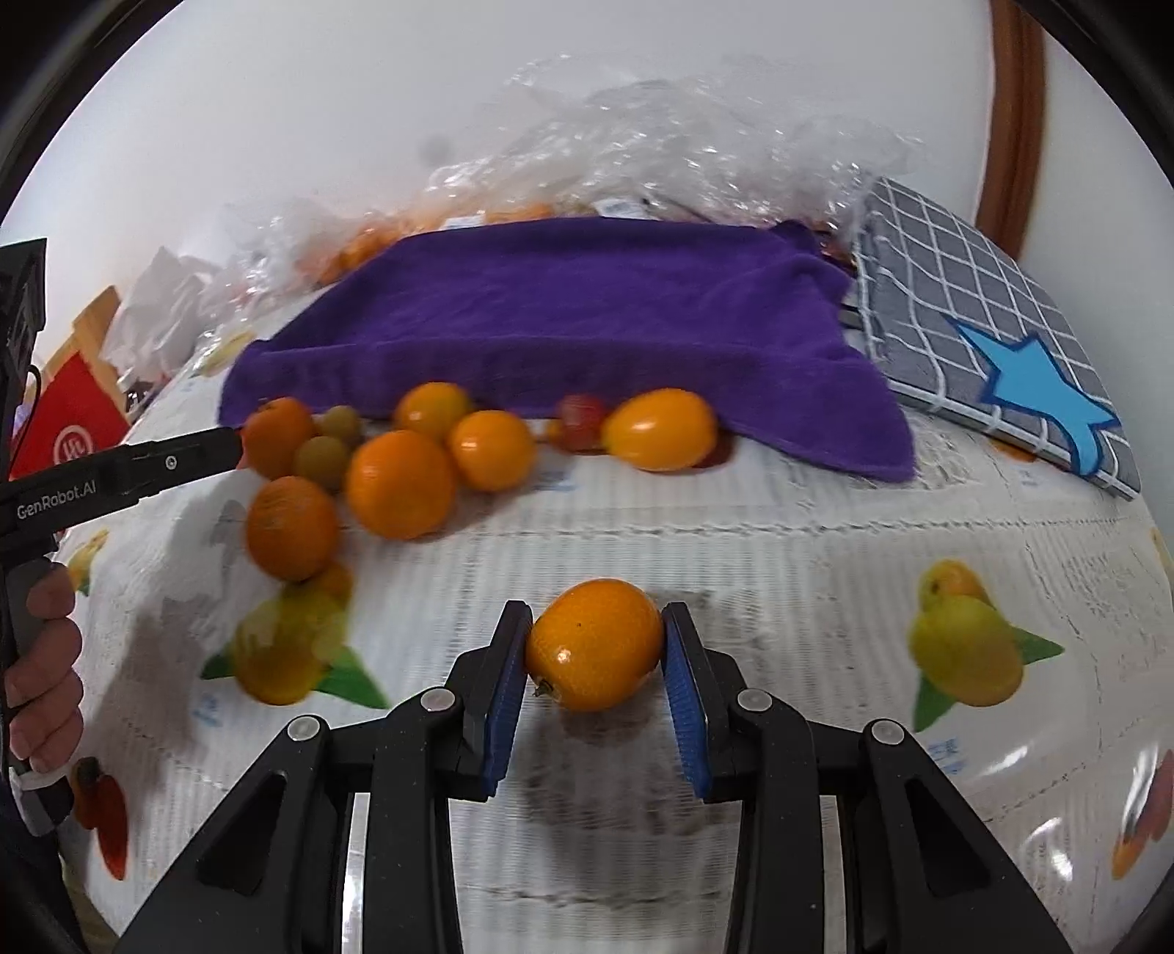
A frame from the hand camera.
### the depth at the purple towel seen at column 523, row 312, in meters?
0.27 m

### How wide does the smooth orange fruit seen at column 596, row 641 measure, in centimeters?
3 cm

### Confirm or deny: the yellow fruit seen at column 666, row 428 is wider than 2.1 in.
No

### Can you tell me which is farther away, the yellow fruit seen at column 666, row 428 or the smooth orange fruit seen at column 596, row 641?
The yellow fruit

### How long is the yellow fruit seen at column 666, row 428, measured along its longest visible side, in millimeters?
44 mm

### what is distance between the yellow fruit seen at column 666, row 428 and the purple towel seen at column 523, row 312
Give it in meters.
0.16 m

